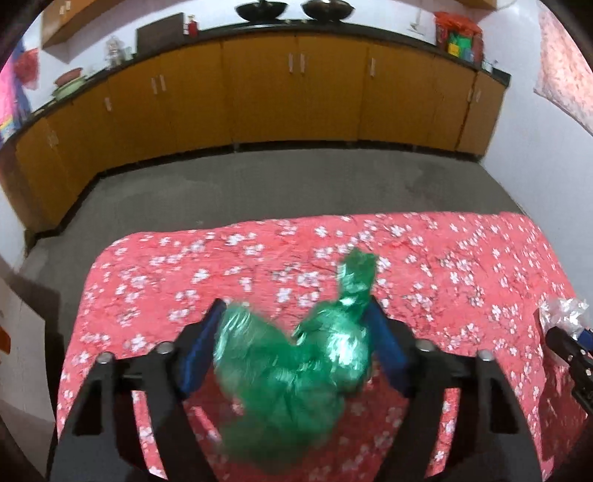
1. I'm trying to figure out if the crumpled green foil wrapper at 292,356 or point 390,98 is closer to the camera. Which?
crumpled green foil wrapper at 292,356
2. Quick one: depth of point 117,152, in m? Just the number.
1.108
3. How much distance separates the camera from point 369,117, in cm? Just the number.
116.5
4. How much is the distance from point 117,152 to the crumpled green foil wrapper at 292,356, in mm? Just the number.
1712
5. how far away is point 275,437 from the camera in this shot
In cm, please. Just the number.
6.3
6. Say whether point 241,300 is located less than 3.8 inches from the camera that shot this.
No
